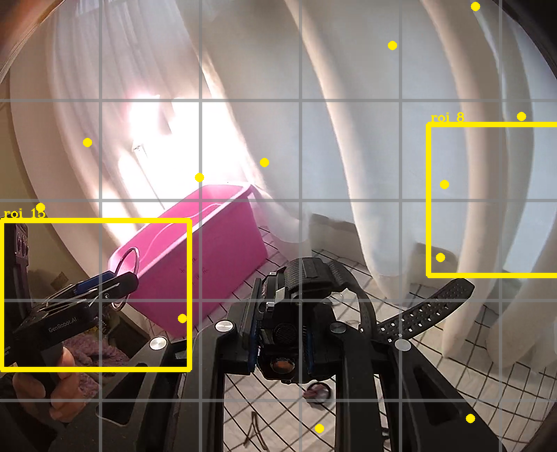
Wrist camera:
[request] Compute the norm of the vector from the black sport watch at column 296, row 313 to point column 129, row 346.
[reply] About 46.4 inches
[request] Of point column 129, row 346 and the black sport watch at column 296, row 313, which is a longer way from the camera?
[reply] Point column 129, row 346
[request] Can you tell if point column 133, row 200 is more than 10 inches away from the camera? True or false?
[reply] True
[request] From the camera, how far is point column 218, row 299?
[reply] About 17.0 inches
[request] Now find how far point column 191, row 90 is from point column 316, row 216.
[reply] About 16.3 inches
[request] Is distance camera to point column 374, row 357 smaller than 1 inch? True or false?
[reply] False
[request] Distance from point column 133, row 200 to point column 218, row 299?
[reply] About 18.9 inches
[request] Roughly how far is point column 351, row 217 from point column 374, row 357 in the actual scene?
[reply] About 12.7 inches
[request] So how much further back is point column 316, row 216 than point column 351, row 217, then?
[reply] About 2.8 inches
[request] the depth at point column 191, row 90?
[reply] About 15.0 inches
